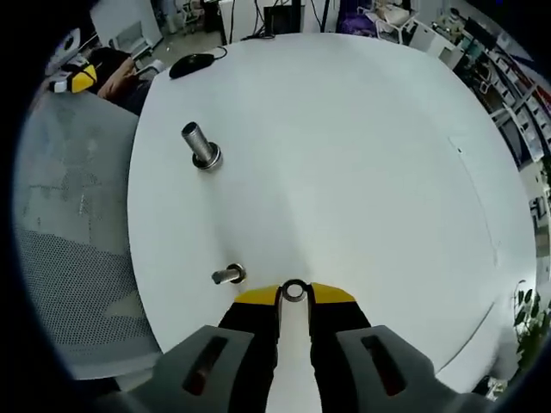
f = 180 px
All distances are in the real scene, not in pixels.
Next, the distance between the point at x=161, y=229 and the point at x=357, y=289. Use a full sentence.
Going straight from the point at x=161, y=229 to the point at x=357, y=289 covers 240 mm.
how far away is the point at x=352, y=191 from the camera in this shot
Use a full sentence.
The distance between the camera and the point at x=352, y=191 comes out to 203 mm.
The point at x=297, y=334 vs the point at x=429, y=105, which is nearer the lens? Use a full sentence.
Weighing the point at x=297, y=334 against the point at x=429, y=105 for camera distance, the nearer is the point at x=297, y=334.
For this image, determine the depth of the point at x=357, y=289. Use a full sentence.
The point at x=357, y=289 has a depth from the camera of 170 mm.
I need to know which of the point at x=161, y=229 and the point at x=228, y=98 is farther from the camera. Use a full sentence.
Between the point at x=161, y=229 and the point at x=228, y=98, the one lying at greater depth is the point at x=228, y=98.
